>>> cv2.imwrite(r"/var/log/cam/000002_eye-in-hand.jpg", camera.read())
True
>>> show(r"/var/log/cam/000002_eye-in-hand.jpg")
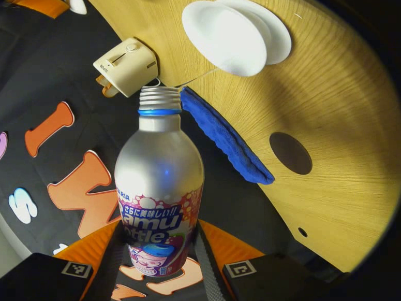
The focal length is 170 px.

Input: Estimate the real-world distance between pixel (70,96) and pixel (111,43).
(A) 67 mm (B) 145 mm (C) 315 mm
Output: (C) 315 mm
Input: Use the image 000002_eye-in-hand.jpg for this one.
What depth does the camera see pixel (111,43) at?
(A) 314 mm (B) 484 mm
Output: (B) 484 mm
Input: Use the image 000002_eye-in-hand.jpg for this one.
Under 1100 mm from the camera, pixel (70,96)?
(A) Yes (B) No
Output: (A) Yes
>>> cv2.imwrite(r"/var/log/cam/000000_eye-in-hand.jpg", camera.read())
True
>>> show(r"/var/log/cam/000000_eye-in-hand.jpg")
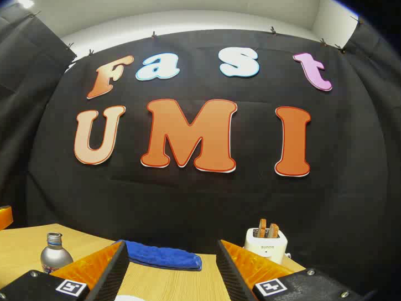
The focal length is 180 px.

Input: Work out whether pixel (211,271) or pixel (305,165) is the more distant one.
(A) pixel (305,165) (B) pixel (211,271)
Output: (A) pixel (305,165)
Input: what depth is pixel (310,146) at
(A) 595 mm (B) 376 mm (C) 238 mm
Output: (A) 595 mm
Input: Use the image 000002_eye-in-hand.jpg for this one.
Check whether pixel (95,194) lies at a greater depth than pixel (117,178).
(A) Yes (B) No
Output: (A) Yes
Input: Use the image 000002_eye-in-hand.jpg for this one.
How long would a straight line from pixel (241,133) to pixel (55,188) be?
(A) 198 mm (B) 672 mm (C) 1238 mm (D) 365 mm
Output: (B) 672 mm
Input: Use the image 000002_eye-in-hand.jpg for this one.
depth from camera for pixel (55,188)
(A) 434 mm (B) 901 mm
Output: (A) 434 mm
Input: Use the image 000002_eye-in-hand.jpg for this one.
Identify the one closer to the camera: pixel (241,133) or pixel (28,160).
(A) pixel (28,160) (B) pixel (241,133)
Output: (B) pixel (241,133)
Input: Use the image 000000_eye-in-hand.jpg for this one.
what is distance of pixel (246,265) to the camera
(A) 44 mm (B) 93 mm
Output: (B) 93 mm
